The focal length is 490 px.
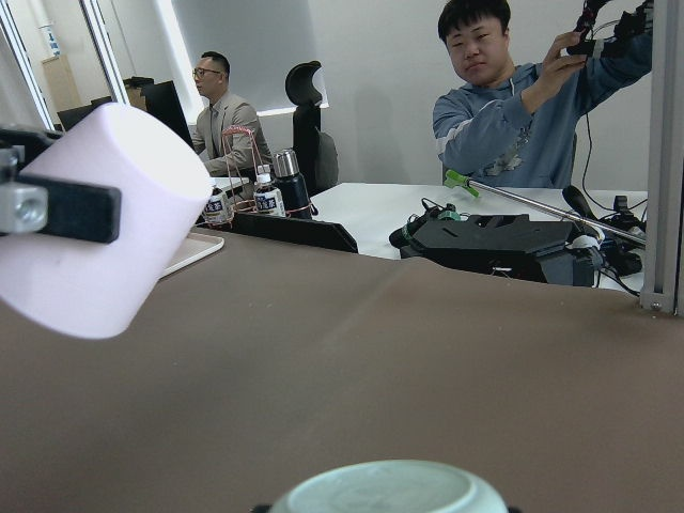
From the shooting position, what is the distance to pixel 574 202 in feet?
3.314

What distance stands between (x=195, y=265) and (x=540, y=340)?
0.688 metres

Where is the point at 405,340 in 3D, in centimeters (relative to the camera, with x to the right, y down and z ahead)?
(7.6, 10.4, 59.9)

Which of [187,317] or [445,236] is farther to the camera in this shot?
[445,236]

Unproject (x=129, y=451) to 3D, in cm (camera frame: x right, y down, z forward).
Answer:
(-22.0, 20.2, 50.8)

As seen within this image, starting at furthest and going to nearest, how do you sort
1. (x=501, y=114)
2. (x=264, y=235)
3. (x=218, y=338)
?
(x=501, y=114)
(x=264, y=235)
(x=218, y=338)

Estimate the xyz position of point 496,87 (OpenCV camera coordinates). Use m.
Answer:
(0.454, -0.498, 1.466)

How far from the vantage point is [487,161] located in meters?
1.305

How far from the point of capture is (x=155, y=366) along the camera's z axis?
65.9 cm

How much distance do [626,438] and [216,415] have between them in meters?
0.394

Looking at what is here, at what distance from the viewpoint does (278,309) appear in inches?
29.19

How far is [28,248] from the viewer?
0.254 metres

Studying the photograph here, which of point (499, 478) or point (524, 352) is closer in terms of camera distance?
point (499, 478)

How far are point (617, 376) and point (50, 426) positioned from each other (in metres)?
0.617

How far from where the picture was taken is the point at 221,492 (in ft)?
1.425

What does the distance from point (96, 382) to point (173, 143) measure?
481 mm

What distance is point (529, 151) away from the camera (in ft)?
4.640

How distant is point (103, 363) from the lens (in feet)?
2.273

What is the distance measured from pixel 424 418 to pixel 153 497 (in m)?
0.258

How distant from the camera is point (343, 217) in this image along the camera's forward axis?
4.661 ft

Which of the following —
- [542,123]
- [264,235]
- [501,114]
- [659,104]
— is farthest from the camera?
[542,123]

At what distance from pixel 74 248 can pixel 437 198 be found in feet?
3.994
